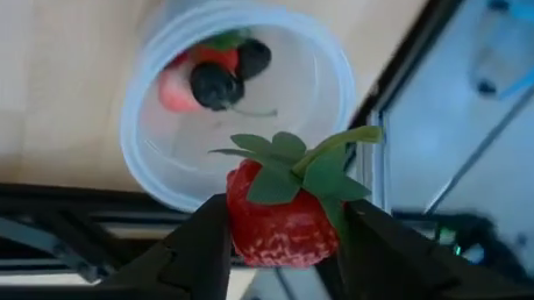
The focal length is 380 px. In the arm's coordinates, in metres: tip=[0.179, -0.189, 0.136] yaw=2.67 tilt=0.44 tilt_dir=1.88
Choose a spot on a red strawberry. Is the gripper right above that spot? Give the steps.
Red strawberry: at (278, 226)
Where the gripper would land: (273, 209)
Gap right in the image ≈ -0.005 m
Gap up in the image ≈ 0.012 m, ignoring height (the point only appears below the landing spot because of the viewpoint)
Image right, in the arm's axes = (cos(yaw), sin(yaw)) = (cos(2.67), sin(2.67)) = (-0.891, 0.454)
Image up, in the arm's axes = (-sin(yaw), cos(yaw)) = (-0.454, -0.891)
Move = gap right · image right + gap up · image up = -0.005 · (-0.891, 0.454) + 0.012 · (-0.454, -0.891) = (-0.001, -0.013) m
New position = tip + move = (0.179, -0.189) + (-0.001, -0.013) = (0.178, -0.202) m
Length of the move = √((-0.001)² + (-0.013)²) = 0.013 m
Lined up (within 0.02 m)? 0.013 < 0.02, so yes
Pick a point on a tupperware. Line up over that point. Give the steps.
Tupperware: at (295, 93)
Where the gripper would land: (273, 209)
Gap right in the image ≈ 0.083 m
Gap up in the image ≈ -0.060 m, ignoring height (the point only appears above the landing spot because of the viewpoint)
Image right, in the arm's axes = (cos(yaw), sin(yaw)) = (cos(2.67), sin(2.67)) = (-0.891, 0.454)
Image up, in the arm's axes = (-sin(yaw), cos(yaw)) = (-0.454, -0.891)
Move = gap right · image right + gap up · image up = 0.083 · (-0.891, 0.454) + (-0.060) · (-0.454, -0.891) = (-0.047, 0.091) m
New position = tip + move = (0.179, -0.189) + (-0.047, 0.091) = (0.132, -0.098) m
Length of the move = √((-0.047)² + 0.091²) = 0.102 m
Lined up already (within 0.02 m)? 0.102 ≥ 0.02, so no
